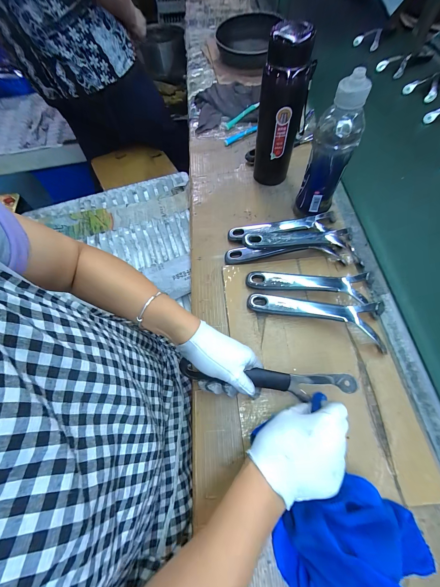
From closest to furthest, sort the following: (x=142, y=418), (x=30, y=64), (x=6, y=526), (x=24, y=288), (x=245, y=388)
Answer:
(x=6, y=526)
(x=24, y=288)
(x=142, y=418)
(x=245, y=388)
(x=30, y=64)

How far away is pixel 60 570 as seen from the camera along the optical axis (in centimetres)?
13.2

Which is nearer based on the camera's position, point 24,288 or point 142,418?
point 24,288

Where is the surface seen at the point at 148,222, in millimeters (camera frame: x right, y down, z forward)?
(-218, -216, 701)

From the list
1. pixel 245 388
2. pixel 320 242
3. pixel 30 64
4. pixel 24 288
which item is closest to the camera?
pixel 24 288

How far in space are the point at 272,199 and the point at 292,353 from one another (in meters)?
0.339

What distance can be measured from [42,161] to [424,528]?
5.609 feet

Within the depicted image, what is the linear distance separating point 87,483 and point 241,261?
1.188 feet

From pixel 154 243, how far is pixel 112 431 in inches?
24.22

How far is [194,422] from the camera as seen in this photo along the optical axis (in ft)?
1.096

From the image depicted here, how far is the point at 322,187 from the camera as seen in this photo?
42.9 centimetres

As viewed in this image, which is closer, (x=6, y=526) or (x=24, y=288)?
(x=6, y=526)

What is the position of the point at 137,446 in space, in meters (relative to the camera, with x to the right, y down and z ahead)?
(-0.080, 0.149, 0.225)

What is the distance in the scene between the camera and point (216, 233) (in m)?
0.486

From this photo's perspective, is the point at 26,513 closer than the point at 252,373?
Yes

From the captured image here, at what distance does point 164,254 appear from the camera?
26.38 inches

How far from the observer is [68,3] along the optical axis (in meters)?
0.591

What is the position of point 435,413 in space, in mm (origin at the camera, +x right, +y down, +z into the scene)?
(299, 166, 321)

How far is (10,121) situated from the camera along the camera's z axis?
1.261 meters

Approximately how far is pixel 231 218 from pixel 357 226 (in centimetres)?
26.2

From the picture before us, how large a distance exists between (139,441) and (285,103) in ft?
1.755

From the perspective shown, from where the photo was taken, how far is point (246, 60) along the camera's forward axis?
30.48 inches

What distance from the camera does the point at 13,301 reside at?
17.2 centimetres
